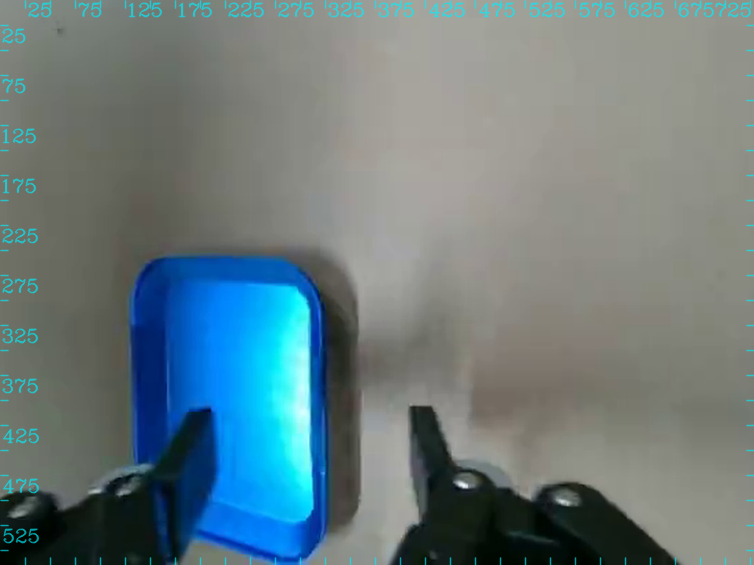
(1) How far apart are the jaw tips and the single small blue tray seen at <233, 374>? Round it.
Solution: 7 cm.
